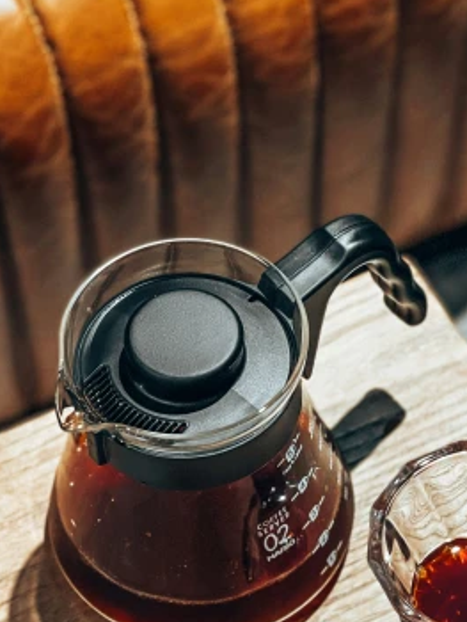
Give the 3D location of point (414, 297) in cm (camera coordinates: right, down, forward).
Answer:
(9, -1, 67)

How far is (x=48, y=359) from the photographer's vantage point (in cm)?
124

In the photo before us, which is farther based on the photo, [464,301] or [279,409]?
[464,301]

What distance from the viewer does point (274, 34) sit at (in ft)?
3.50

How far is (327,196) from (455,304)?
0.28m

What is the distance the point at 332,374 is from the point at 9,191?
0.40 m

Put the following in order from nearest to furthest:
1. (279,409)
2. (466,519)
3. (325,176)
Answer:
1. (279,409)
2. (466,519)
3. (325,176)

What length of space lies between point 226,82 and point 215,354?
566 mm

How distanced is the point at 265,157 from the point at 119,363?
2.04 feet

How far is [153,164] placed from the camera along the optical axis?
3.63 ft

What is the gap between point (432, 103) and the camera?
3.97ft

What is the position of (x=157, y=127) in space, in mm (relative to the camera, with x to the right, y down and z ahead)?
(-61, -147, 1085)

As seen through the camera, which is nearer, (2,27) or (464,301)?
(2,27)

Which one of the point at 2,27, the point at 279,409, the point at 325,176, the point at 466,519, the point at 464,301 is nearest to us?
the point at 279,409

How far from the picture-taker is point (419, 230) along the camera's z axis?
1.37m

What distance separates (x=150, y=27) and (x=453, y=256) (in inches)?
22.5

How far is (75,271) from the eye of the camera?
1.15 meters

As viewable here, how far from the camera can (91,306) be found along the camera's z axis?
604 mm

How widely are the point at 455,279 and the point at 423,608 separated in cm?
86

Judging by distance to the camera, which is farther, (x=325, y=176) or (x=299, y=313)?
(x=325, y=176)

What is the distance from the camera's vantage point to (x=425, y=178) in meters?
1.30

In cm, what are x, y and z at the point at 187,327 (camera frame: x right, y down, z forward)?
(-2, 1, 55)

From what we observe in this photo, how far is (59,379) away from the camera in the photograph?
1.88ft
